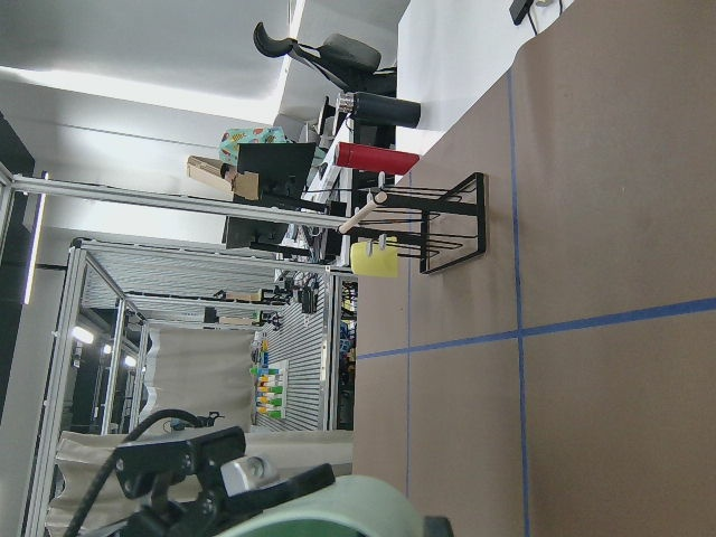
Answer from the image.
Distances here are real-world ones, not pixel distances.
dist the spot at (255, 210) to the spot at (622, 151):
105.5 cm
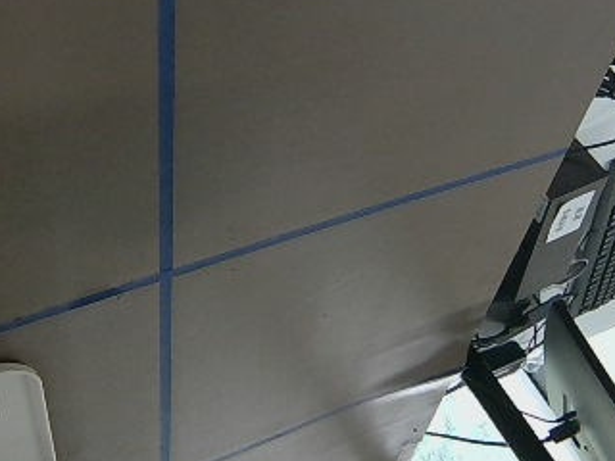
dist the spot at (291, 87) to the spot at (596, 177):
56.7 cm
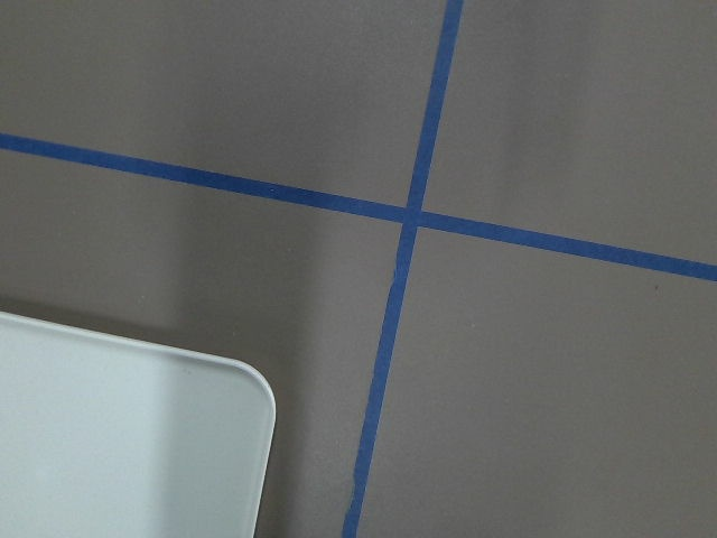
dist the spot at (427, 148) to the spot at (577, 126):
9.5 cm
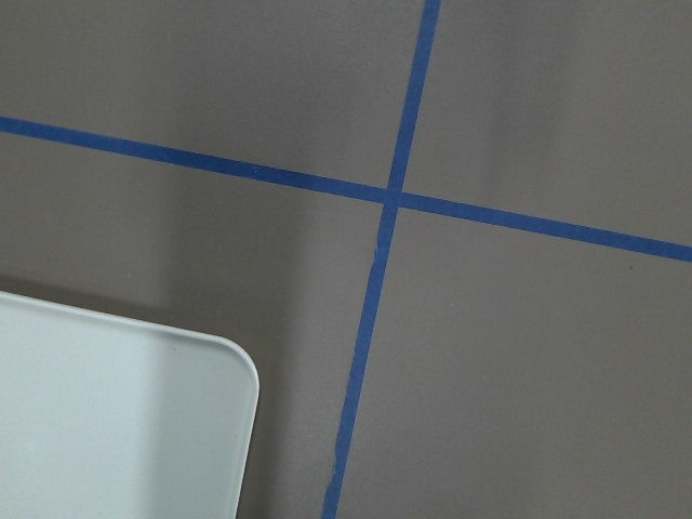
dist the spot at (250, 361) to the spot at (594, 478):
25.2 cm
